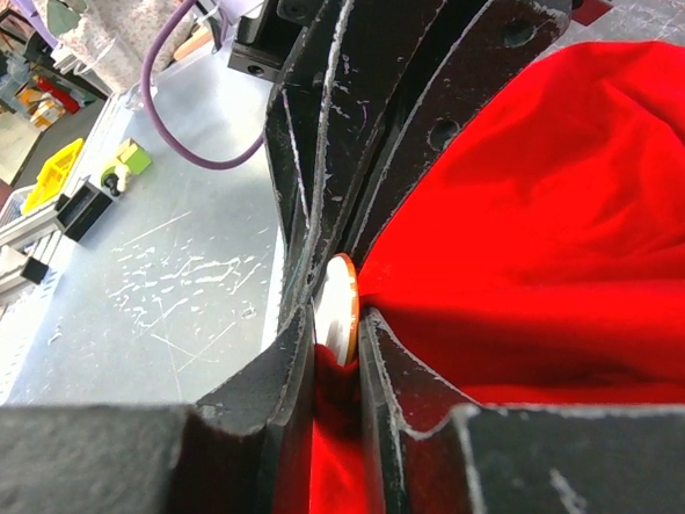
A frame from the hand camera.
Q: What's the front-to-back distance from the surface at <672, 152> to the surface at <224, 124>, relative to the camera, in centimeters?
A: 33.6 centimeters
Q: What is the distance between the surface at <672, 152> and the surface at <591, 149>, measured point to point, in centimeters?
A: 4.7 centimeters
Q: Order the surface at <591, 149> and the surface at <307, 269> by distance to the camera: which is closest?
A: the surface at <307, 269>
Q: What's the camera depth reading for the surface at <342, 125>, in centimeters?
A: 13.4 centimeters
